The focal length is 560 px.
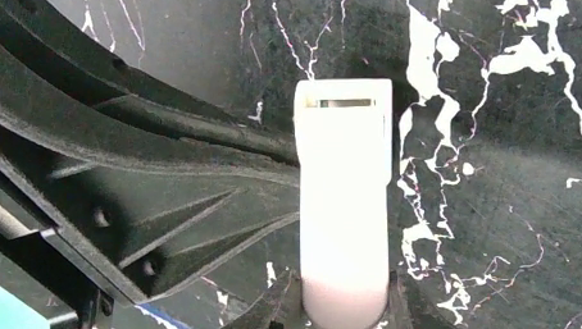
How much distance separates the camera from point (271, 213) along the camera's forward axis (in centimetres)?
20.5

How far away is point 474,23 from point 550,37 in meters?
0.023

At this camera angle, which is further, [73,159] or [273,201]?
[273,201]

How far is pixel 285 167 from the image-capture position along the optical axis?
0.196 meters

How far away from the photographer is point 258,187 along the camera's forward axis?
0.195m

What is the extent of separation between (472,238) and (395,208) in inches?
1.30

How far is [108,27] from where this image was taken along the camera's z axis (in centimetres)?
26.7

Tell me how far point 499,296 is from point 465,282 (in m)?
0.014

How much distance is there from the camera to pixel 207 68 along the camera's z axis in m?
0.242

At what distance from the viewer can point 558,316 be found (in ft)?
0.641

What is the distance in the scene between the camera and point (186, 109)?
0.191 m

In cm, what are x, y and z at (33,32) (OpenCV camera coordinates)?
(-6.9, -3.6, 16.8)

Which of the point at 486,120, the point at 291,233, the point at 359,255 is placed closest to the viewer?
the point at 359,255

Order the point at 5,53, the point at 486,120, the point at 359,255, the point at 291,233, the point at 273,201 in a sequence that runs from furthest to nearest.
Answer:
the point at 291,233, the point at 273,201, the point at 486,120, the point at 5,53, the point at 359,255

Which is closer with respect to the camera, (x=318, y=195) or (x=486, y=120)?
(x=318, y=195)

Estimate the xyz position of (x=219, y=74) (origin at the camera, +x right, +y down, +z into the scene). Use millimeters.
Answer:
(-28, -36, 239)

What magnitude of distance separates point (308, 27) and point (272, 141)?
42 mm

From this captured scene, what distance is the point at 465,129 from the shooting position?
0.594 feet

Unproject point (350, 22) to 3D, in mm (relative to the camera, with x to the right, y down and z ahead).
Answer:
(20, -47, 188)

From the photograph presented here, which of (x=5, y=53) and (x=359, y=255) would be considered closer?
(x=359, y=255)

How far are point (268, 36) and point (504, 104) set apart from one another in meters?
0.091

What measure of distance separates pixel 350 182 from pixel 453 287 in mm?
109

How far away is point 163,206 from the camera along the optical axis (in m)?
0.190
